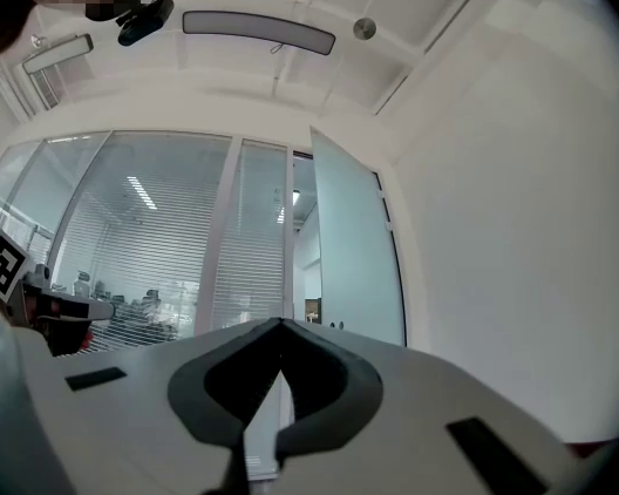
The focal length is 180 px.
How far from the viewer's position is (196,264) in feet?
2.773

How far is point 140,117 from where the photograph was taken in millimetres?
880

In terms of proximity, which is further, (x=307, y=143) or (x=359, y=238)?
(x=307, y=143)

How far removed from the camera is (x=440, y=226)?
1274 millimetres

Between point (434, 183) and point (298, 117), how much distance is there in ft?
4.620

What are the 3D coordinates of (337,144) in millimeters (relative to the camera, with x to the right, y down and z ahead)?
(239, -816, 1288)

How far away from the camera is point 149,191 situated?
82.3cm

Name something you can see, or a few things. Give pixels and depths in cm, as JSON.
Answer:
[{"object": "door", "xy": [352, 258], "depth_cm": 97.3}]

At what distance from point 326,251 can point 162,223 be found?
94.7cm

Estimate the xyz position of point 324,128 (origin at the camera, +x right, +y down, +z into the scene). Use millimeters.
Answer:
(176, -1198, 1571)

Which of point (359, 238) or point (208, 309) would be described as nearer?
point (208, 309)

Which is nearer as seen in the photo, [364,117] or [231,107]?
[231,107]

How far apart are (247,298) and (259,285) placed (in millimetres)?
96

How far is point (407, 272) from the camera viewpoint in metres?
1.348

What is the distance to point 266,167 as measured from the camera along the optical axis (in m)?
1.196

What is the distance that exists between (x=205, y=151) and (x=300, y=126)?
3.051 ft

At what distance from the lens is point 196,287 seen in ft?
2.676

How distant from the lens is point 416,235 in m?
1.481
